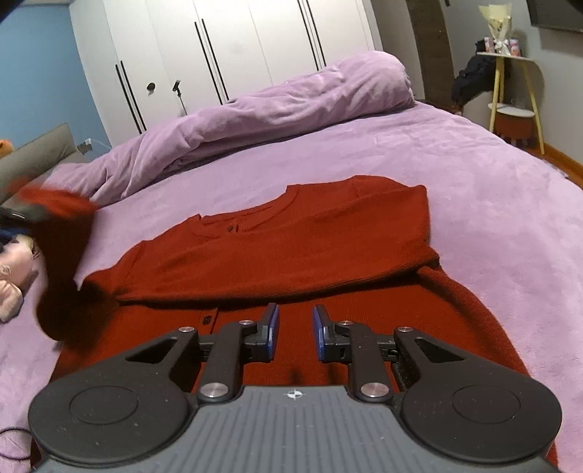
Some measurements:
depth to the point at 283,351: 197 millimetres
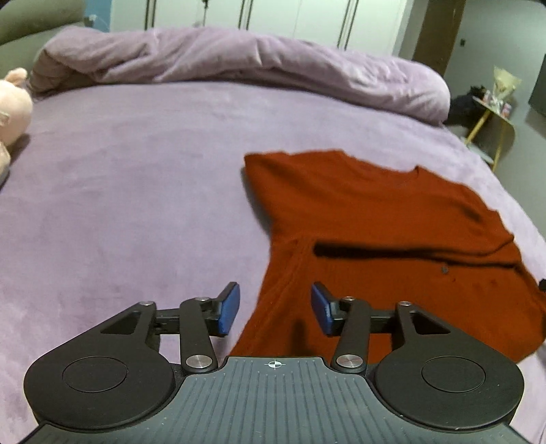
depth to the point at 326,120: 541 millimetres
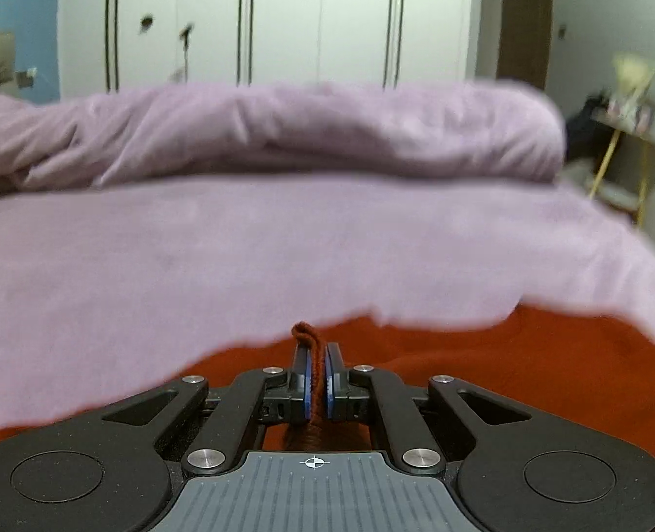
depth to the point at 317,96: 653 millimetres
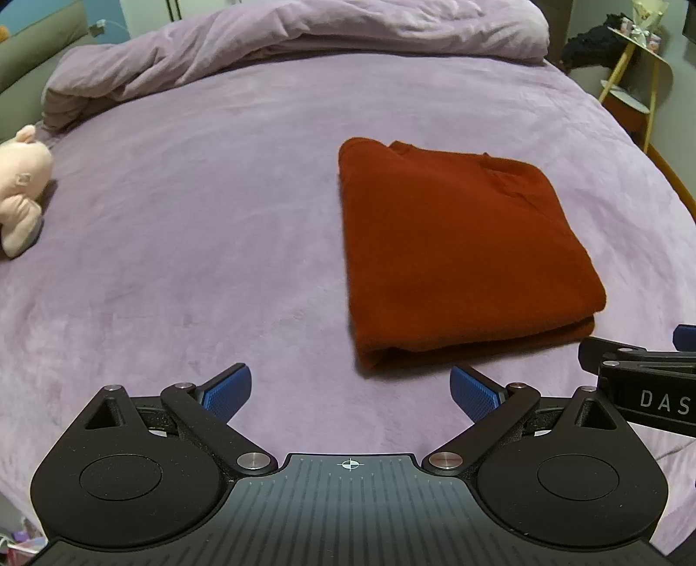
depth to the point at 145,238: 347 millimetres
